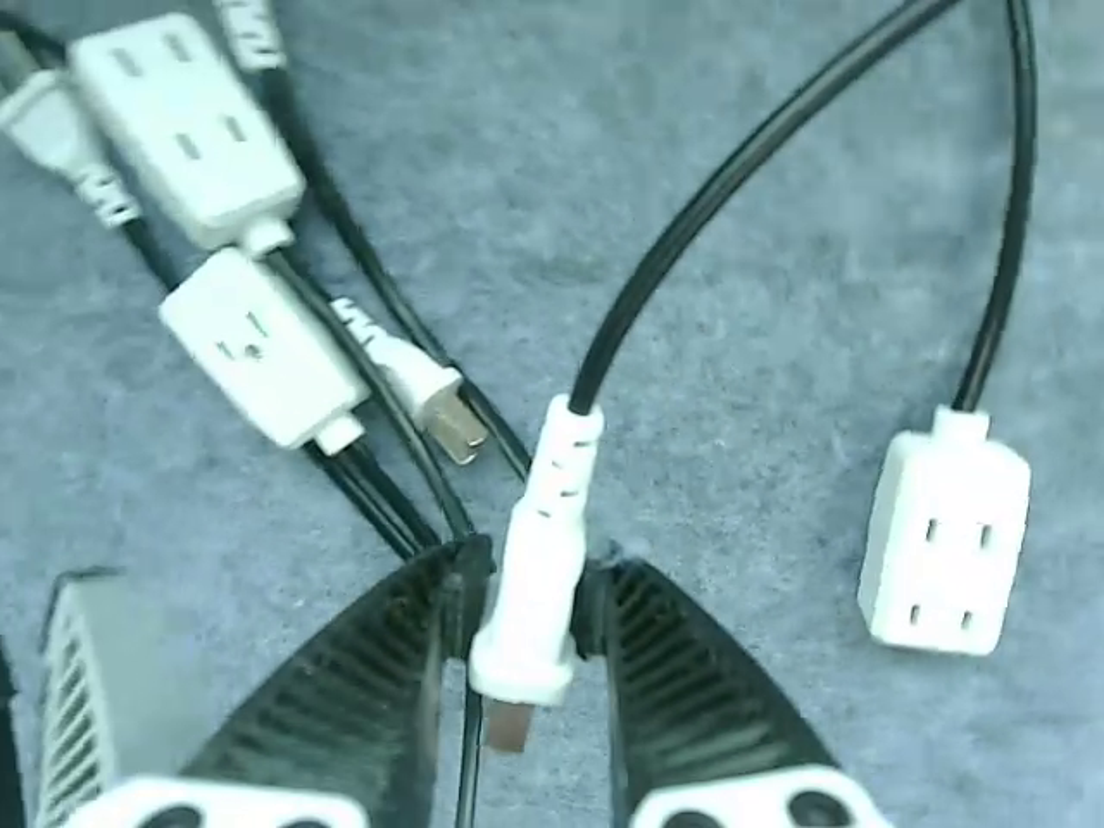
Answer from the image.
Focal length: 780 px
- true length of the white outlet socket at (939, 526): 2.2 inches
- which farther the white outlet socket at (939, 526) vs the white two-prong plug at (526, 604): the white outlet socket
